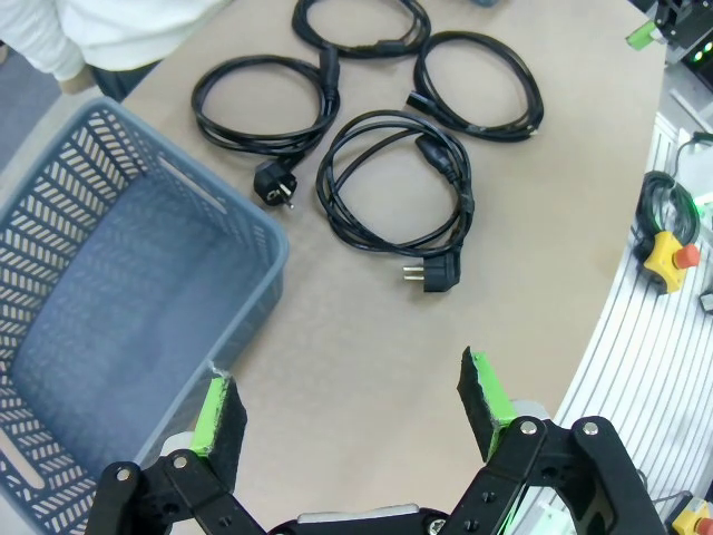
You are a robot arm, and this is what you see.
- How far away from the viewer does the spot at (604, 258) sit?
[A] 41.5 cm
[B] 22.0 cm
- A
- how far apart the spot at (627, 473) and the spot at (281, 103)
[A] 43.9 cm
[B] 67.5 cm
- A
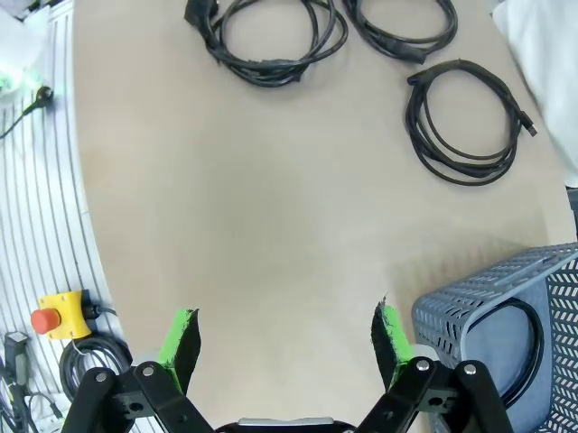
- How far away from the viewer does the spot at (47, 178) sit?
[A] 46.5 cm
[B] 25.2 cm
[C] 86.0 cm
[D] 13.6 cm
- A
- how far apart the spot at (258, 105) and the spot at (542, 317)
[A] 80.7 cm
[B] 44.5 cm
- B
